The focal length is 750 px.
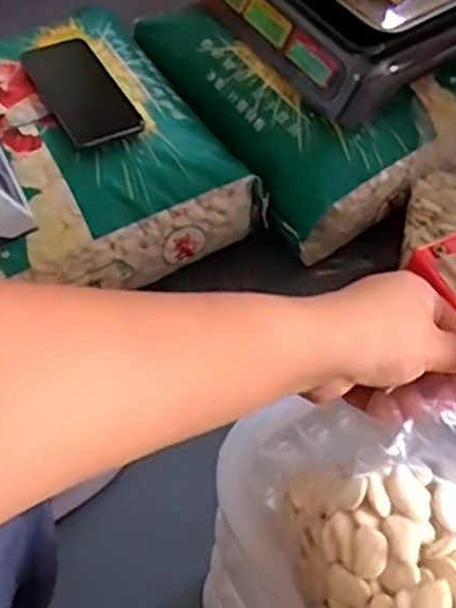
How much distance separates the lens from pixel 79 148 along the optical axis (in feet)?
2.51

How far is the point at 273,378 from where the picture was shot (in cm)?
32.5

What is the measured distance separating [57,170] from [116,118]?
0.08 metres

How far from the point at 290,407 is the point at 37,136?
46.8 cm

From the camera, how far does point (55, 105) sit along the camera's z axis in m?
0.79

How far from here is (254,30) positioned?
0.87 meters

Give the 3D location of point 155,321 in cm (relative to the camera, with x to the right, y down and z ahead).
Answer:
(-2.8, 0.7, 28.9)

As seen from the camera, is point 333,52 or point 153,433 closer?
point 153,433

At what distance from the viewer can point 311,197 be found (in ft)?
2.71

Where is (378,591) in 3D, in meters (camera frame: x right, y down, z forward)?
(0.061, 0.116, 0.317)

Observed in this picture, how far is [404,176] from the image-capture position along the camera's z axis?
33.48 inches

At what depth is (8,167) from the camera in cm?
76.7

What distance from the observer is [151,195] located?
76.8 cm

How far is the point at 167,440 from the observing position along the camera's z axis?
31.9 centimetres

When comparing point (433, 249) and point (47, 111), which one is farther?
point (47, 111)

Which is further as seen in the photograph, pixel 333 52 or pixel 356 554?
pixel 333 52

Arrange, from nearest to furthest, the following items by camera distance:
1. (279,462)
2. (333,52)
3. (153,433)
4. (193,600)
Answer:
(153,433) → (279,462) → (193,600) → (333,52)

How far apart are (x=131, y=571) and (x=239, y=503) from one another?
1.033ft

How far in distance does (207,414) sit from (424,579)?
0.11 m

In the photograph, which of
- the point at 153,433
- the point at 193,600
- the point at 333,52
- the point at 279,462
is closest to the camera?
the point at 153,433

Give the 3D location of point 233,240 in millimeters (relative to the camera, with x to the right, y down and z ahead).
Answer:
(6, -72, 842)

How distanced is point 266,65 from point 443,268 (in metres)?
0.52

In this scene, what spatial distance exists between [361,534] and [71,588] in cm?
44.6
